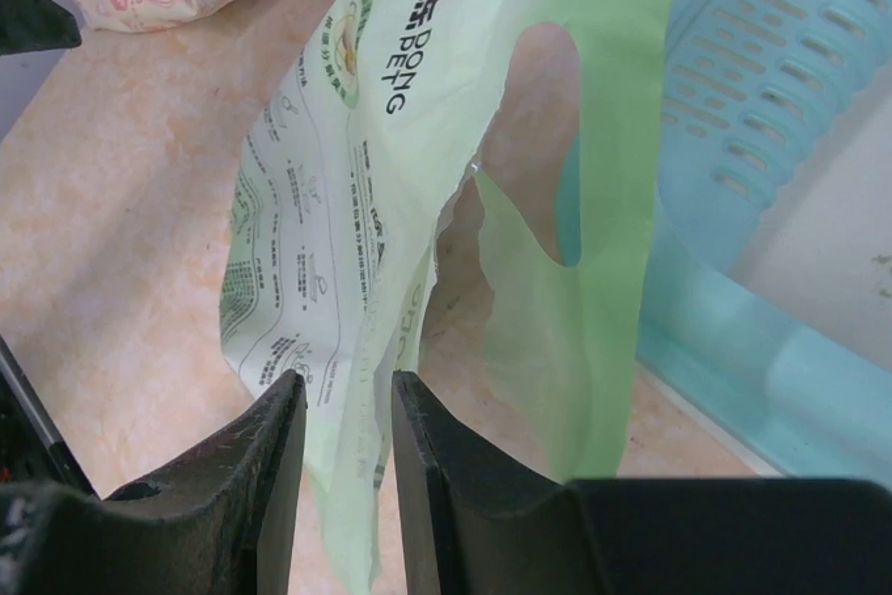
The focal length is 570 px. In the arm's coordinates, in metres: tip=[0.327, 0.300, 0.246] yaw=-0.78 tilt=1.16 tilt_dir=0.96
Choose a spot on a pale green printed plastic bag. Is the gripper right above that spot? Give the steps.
Pale green printed plastic bag: pixel (339, 291)
Spot straight below the gripper: (491, 423)
Offset right in the picture ~ -0.046 m
Offset up in the picture ~ 0.055 m
Picture right, in the arm's axes = (cos(yaw), sin(yaw)) = (cos(-0.78), sin(-0.78)) = (0.711, -0.703)
Picture up, in the arm's axes = (-sin(yaw), cos(yaw)) = (0.703, 0.711)
Move = offset right * picture right + offset up * picture up = -0.046 * (0.711, -0.703) + 0.055 * (0.703, 0.711) = (0.006, 0.071) m
Target = tip + move = (0.327, 0.300) + (0.006, 0.071) = (0.333, 0.371) m
Length of the move = sqrt(0.006**2 + 0.071**2) = 0.071 m
Lined up (within 0.02 m)? 0.071 >= 0.02, so no
